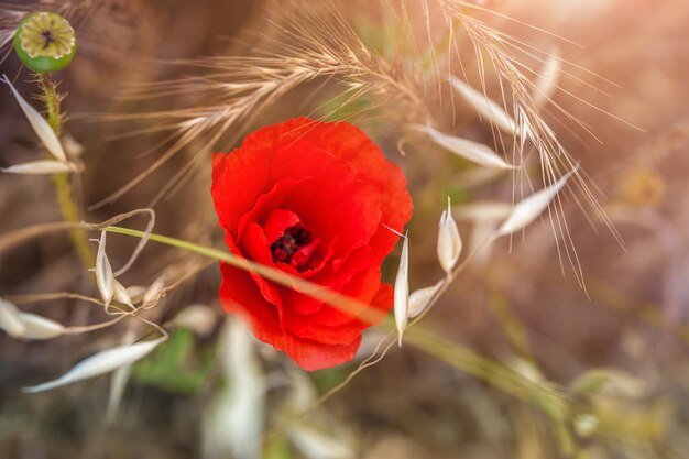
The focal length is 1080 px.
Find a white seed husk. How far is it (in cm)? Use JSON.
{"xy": [100, 364], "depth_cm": 21.0}
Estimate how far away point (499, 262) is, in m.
0.310
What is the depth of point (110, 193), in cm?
30.3
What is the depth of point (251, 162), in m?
0.190
